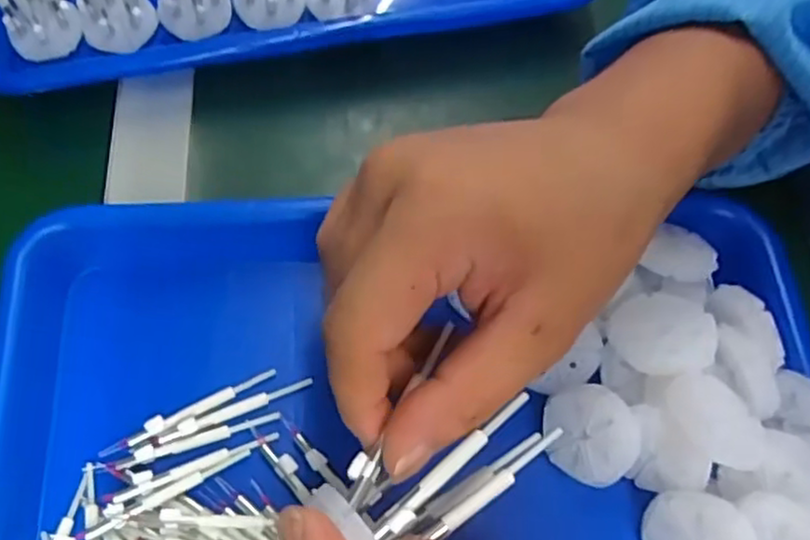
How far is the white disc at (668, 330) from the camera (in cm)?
26.9
